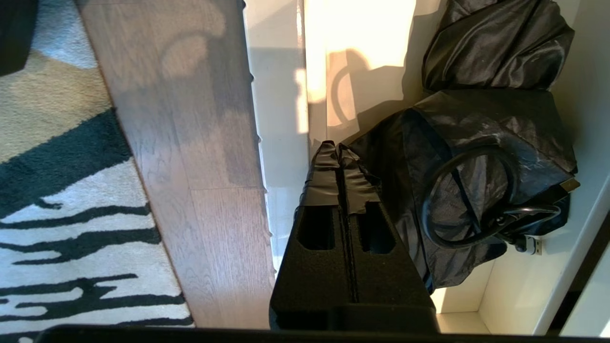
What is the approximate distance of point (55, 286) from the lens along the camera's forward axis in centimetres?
66.6

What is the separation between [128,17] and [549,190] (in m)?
0.538

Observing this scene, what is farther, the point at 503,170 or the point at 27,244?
the point at 27,244

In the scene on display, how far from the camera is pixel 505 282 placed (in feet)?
0.971

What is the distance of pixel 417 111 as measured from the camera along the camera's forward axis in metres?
0.156

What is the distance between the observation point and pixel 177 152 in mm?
546

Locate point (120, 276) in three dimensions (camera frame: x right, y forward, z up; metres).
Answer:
(-0.401, 0.665, -0.226)

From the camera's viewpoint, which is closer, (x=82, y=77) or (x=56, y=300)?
(x=82, y=77)

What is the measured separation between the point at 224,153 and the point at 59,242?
1.299 ft

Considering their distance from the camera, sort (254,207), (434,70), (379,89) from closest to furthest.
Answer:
(434,70)
(379,89)
(254,207)

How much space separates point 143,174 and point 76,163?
11.2 centimetres

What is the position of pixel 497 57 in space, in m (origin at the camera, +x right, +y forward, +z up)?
(0.105, 0.167, 0.063)

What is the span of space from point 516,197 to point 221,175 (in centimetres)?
48.2

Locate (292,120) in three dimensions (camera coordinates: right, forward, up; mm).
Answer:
(-4, 107, 18)

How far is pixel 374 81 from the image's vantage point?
0.728ft

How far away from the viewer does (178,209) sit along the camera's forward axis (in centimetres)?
60.1

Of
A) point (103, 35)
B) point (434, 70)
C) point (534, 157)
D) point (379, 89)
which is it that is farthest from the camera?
point (103, 35)

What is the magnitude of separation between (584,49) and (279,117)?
21.6cm

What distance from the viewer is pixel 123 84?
19.25 inches

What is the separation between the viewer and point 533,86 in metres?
0.173

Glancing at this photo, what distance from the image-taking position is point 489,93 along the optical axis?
162 millimetres

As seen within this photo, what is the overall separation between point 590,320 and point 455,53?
0.176 meters
